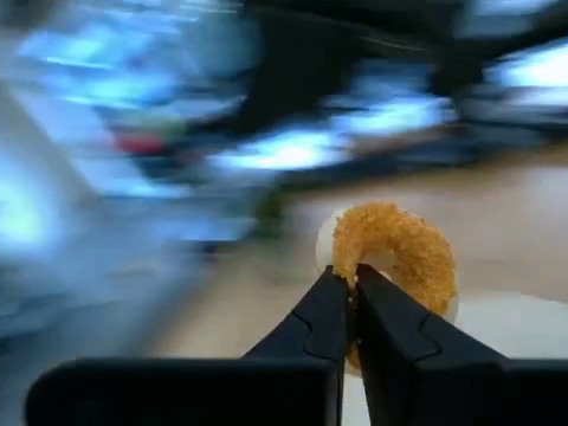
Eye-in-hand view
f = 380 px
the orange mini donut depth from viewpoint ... 11 cm
